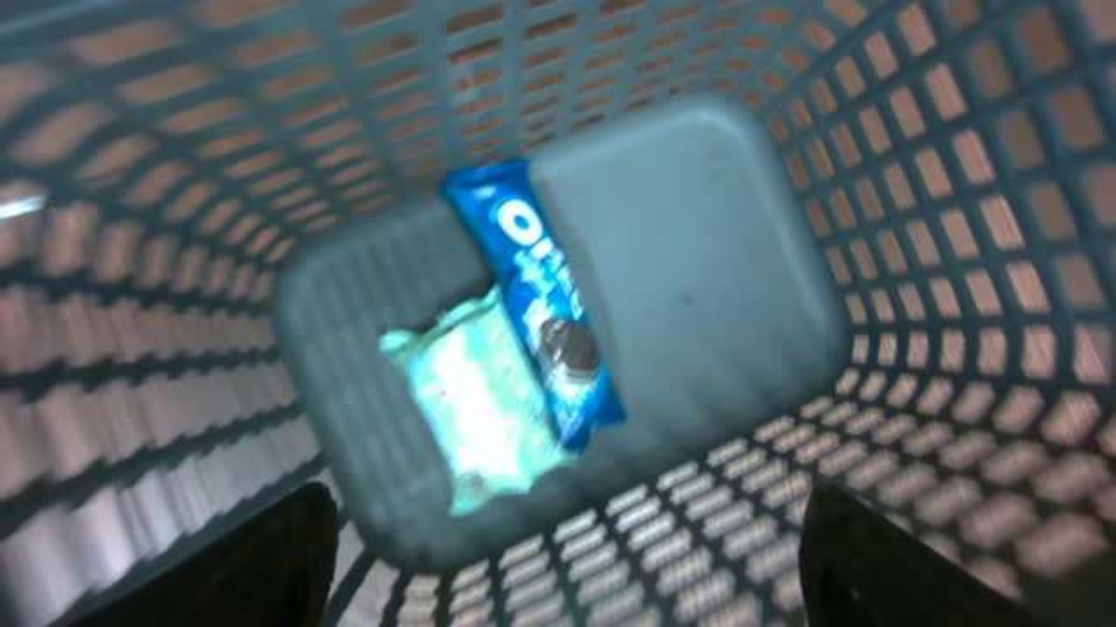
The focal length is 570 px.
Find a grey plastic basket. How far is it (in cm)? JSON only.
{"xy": [222, 124], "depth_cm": 21.4}
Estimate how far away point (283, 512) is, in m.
0.080
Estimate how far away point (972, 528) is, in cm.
23.0
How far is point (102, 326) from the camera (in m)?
0.223
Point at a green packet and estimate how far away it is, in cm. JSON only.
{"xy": [462, 363], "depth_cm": 35.3}
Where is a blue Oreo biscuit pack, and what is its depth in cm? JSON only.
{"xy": [490, 192], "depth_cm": 35.9}
